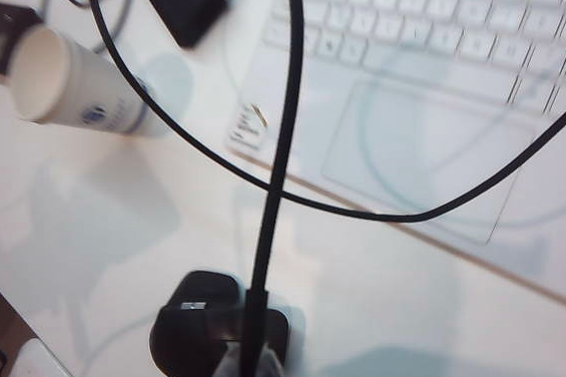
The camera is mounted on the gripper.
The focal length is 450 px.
### Which lies at a shorter distance from the camera: the white laptop at (448,49) or the paper cup at (62,84)?
That's the white laptop.

### Would you mind estimating how wide the paper cup at (62,84) is? [cm] No need to be exact.
Probably around 6 centimeters.

